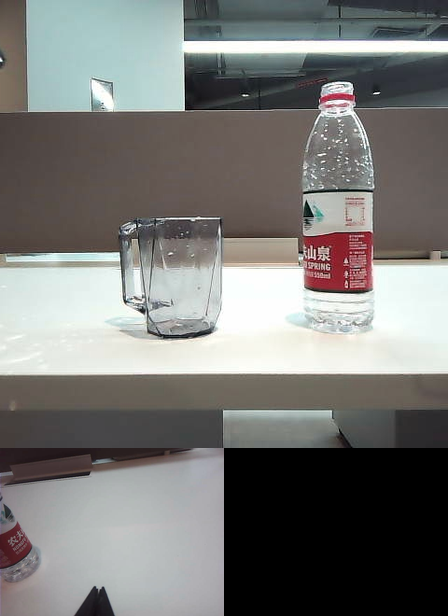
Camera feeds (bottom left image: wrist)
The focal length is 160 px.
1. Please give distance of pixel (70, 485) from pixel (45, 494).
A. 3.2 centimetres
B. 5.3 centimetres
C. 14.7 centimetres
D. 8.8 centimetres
D
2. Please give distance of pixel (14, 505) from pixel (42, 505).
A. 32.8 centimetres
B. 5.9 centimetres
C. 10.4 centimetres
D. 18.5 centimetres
C
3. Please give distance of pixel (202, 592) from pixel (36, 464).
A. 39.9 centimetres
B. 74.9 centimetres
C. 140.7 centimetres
B
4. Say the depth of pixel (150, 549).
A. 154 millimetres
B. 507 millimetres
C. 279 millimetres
C
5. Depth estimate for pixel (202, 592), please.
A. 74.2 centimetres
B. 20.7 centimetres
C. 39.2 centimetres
B
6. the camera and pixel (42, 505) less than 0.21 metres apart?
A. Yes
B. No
B
